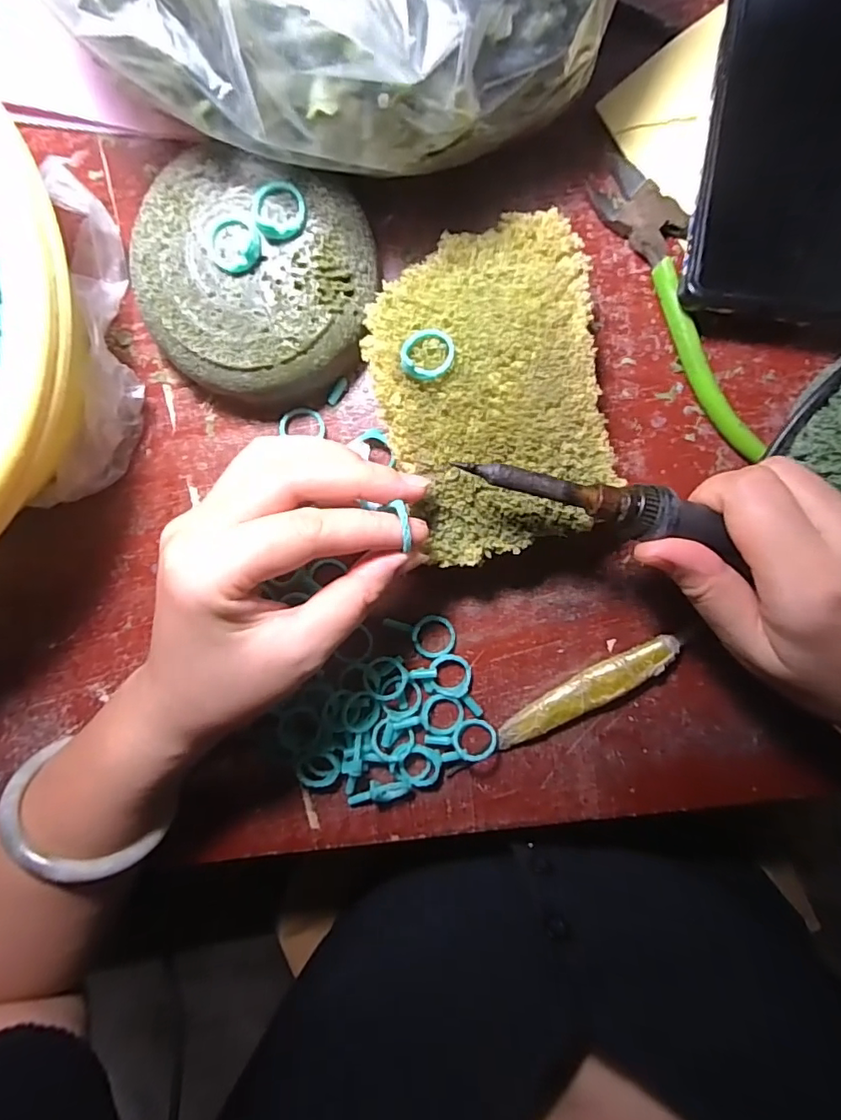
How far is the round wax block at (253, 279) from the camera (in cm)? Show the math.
Endpoints: (253, 156), (254, 409)
Real span ~ 11.3 cm
Span in pixels = sqrt((254 - 253)**2 + (409 - 156)**2) = 253 px
Focal length ~ 520 px
Distance from the camera = focal length * real span / span in pixels = 520 * 11.3 / 253 = 23.2 cm
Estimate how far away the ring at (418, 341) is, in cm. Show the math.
Endpoints: (399, 355), (455, 355)
Real span ~ 2.3 cm
Span in pixels = 455 - 399 = 56 px
Distance from the camera = focal length * real span / span in pixels = 520 * 2.3 / 56 = 21.4 cm
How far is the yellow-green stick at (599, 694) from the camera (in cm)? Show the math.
Endpoints: (497, 738), (681, 642)
Real span ~ 10.5 cm
Span in pixels = sqrt((681 - 497)**2 + (738 - 642)**2) = 208 px
Distance from the camera = focal length * real span / span in pixels = 520 * 10.5 / 208 = 26.2 cm
